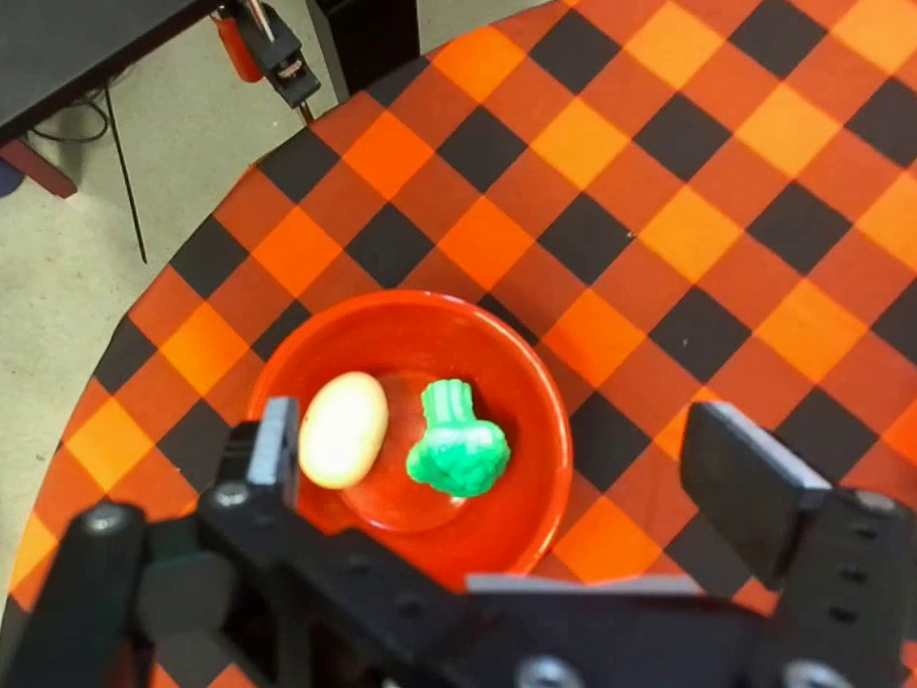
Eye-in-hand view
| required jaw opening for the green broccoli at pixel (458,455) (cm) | 4.0 |
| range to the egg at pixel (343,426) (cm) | 37.2 |
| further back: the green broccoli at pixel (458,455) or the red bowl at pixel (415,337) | red bowl |
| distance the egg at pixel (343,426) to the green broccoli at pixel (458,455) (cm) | 6.8 |
